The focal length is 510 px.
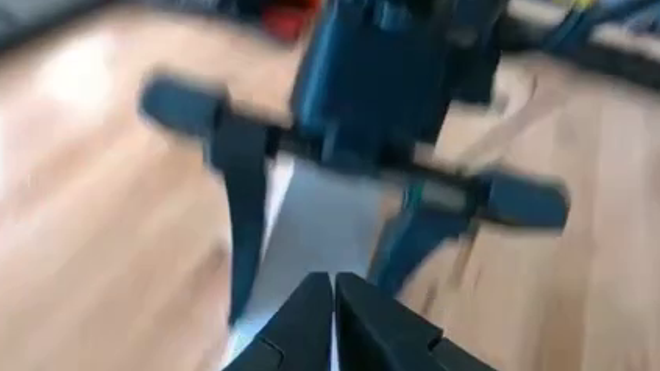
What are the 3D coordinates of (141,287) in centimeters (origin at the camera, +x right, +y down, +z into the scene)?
(-13.1, 7.1, 33.7)

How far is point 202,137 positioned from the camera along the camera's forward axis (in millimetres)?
213

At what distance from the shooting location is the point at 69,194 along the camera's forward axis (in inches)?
15.09

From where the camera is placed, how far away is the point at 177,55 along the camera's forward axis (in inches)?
22.21

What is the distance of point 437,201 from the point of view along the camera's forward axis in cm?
21.6

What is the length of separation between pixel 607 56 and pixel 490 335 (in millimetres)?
520

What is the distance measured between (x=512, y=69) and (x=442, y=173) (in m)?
0.526

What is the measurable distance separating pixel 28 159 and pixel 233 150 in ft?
0.926

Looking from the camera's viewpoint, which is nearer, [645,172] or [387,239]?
[387,239]

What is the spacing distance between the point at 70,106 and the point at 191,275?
22.9 centimetres

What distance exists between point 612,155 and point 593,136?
0.034m

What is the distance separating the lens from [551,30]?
716mm

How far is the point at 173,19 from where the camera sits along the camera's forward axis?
0.625 m

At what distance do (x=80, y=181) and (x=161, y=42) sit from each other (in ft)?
0.806

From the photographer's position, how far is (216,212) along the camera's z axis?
0.401 metres

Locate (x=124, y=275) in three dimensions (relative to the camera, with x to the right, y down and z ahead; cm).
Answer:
(-14.5, 6.3, 34.1)

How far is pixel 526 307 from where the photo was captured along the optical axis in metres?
0.394

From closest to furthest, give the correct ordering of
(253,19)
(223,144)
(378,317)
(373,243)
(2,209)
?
(378,317)
(223,144)
(373,243)
(2,209)
(253,19)

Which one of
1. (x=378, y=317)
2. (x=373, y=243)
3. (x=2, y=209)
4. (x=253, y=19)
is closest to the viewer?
(x=378, y=317)

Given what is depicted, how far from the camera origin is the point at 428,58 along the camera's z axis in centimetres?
19.3

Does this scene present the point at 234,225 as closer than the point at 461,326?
Yes

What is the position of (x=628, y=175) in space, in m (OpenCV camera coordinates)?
(0.307, -0.010, 0.553)

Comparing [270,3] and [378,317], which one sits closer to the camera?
[378,317]
